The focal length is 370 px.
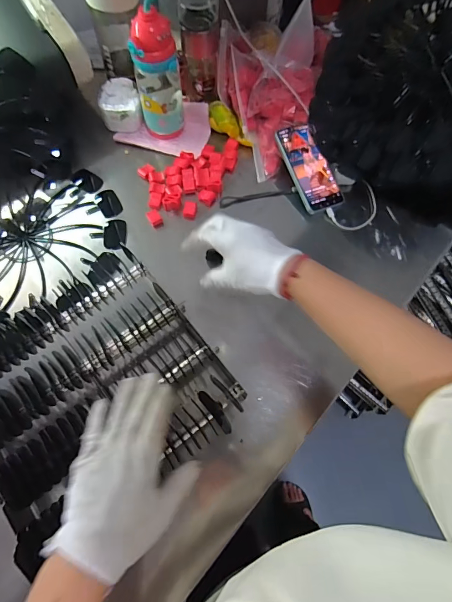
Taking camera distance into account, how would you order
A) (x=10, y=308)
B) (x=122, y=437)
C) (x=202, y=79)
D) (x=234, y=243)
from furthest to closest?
1. (x=202, y=79)
2. (x=10, y=308)
3. (x=234, y=243)
4. (x=122, y=437)

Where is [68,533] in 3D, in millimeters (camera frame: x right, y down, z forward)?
(-143, 210, 331)

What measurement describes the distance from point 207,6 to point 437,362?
61.3 centimetres

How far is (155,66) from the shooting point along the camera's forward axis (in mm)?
575

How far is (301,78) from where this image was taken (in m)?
0.684

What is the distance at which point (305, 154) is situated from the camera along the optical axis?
25.51 inches

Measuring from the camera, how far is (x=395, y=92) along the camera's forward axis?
61.4cm

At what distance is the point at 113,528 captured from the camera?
328 millimetres

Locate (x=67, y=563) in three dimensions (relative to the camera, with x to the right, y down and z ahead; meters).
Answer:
(-0.135, 0.225, 0.313)

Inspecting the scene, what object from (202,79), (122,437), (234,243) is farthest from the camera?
(202,79)

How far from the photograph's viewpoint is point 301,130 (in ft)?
2.164

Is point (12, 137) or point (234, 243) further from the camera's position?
point (12, 137)

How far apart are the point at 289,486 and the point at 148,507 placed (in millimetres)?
988

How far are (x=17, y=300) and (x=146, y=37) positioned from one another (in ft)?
1.469

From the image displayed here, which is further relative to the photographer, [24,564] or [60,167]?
[60,167]

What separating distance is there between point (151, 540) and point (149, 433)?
0.308ft

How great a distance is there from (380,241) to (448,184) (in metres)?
0.139

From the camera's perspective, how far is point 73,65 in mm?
627

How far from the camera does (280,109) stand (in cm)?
66.2

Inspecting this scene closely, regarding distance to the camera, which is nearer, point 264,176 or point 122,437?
point 122,437

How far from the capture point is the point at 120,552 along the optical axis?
1.065 feet

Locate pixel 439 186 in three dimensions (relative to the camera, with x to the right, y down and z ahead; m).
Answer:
(0.361, -0.193, 0.617)

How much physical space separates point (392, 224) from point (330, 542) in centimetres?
55.7
